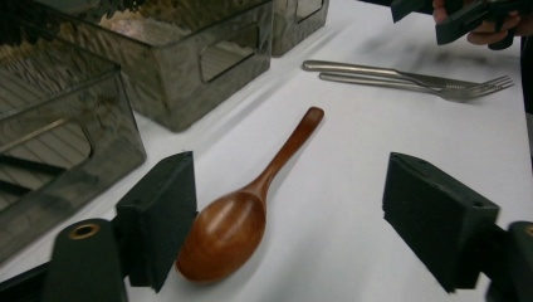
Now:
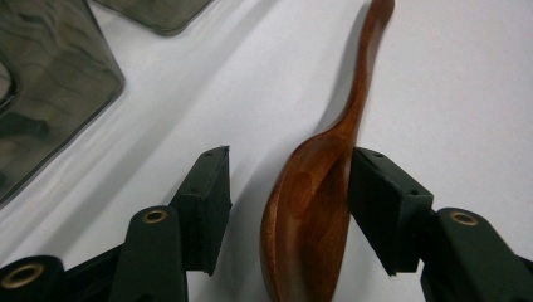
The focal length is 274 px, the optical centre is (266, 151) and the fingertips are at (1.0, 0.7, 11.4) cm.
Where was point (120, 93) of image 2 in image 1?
[142, 164]
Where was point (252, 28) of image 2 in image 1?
[230, 129]
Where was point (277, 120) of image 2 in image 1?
[232, 182]
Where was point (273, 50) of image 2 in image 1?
[240, 142]
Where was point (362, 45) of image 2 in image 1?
[287, 142]
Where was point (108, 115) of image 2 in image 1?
[133, 176]
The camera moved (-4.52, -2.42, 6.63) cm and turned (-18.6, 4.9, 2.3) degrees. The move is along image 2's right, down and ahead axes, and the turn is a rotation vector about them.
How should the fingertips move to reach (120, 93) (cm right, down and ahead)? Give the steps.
Same point in image 1: (142, 164)
Lens distortion: small, but the point shifts too little to triangulate reliably
Depth by eye: about 12.5 cm
Right of the camera = (x - centre x) * depth / focal length = (120 - 266) * 12.5 / 274 = -6.7 cm
Down from the camera = (y - centre y) * depth / focal length = (93 - 151) * 12.5 / 274 = -2.6 cm
From the fingertips = (right, down, depth) - fingertips = (-6.7, -2.6, 12.5) - (1.0, 0.7, 11.4) = (-7.7, -3.3, 1.1) cm
Between the fingers? no
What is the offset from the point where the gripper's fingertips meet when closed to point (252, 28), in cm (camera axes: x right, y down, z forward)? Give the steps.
Same point in image 1: (230, 129)
Lens distortion: small
Without the rotation = (230, 129) rotated by (18.6, -4.9, -2.3) degrees = (199, 35)
Parallax in x = 199 - 252 = -53 px
Pixels from centre = 199 - 266 = -67 px
Depth = (focal length * move right - pixels from centre * move ahead) / parallax = (274 * (-4.52) - (-67) * 6.63) / (-53) = (-1238.48 - (-444.21)) / (-53) = -794.27 / (-53) = 15.0 cm
Right of the camera = (x - centre x) * depth / focal length = (252 - 266) * 15.0 / 274 = -0.8 cm
Down from the camera = (y - centre y) * depth / focal length = (28 - 151) * 15.0 / 274 = -6.7 cm
From the fingertips = (right, down, depth) - fingertips = (-0.8, -6.7, 15.0) - (1.0, 0.7, 11.4) = (-1.8, -7.4, 3.6) cm
Between the fingers? no
